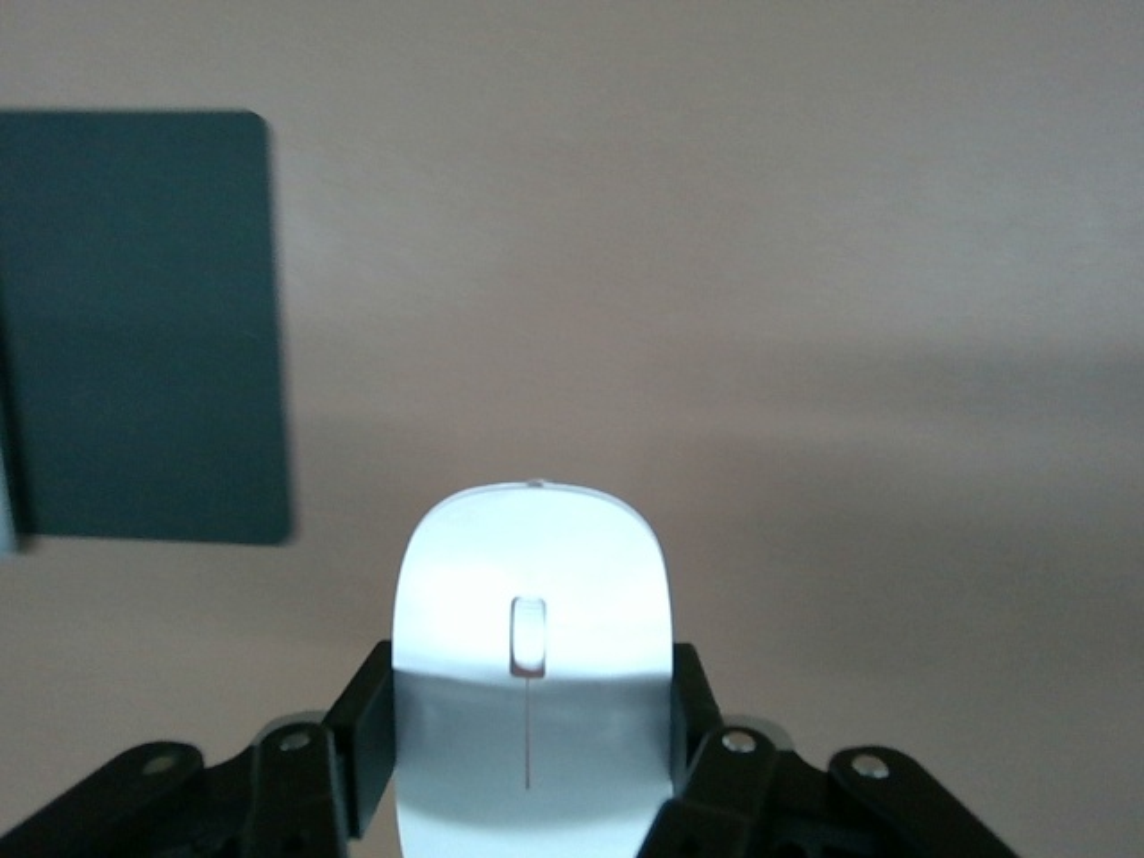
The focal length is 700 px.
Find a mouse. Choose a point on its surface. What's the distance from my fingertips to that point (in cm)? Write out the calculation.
Where the fingertips would meet: pixel (534, 698), depth: about 16.4 cm
Mouse: pixel (533, 599), depth: about 14.1 cm
Ahead = object depth - fingertip depth = 14.1 - 16.4 = -2.3 cm
Right of the fingertips: about 0.1 cm
Down from the fingertips: about -2.9 cm
Distance = sqrt(ahead^2 + right^2 + down^2) = sqrt((-2.3)^2 + 0.1^2 + (-2.9)^2) = 3.7 cm
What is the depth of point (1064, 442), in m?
0.319
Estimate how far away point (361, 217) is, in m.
0.317
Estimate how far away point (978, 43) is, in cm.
28.8
